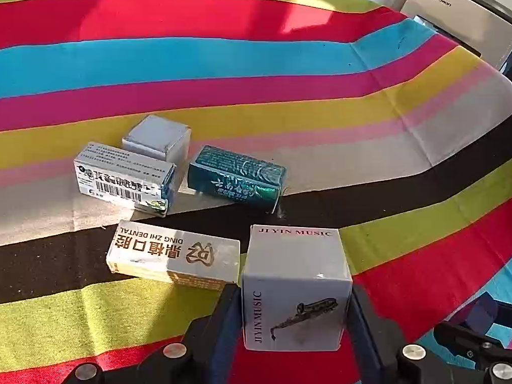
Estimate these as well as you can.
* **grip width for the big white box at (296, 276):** 0.04 m.
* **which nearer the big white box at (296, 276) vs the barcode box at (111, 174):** The big white box.
